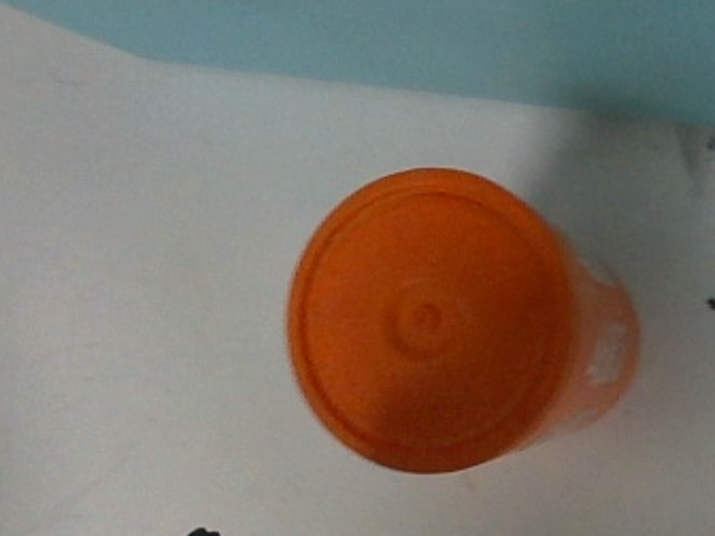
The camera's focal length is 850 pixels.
What is the depth value of pixel (292, 203) in millimetres? Roughly is fine.
about 231 mm
Tell me the distance from the viewpoint to pixel (256, 235). Report lengths in millimetres. Roughly is fine.
about 234 mm
which one is more distant pixel (22, 92) or pixel (394, 358)
pixel (22, 92)
distance from camera to pixel (552, 483) in millimetres? Roughly is fine.
about 197 mm
How far does the camera sit from pixel (592, 447) in millimetres? Roughly is fine.
about 194 mm
